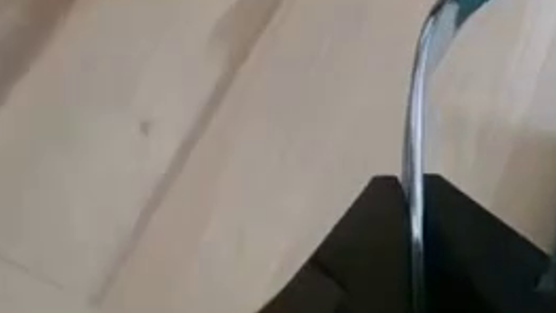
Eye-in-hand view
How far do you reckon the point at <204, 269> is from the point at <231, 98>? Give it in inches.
1.8
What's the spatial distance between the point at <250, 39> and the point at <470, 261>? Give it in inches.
5.0
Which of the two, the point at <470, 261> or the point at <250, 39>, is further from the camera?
point at <250, 39>
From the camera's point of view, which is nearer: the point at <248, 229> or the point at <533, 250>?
point at <533, 250>
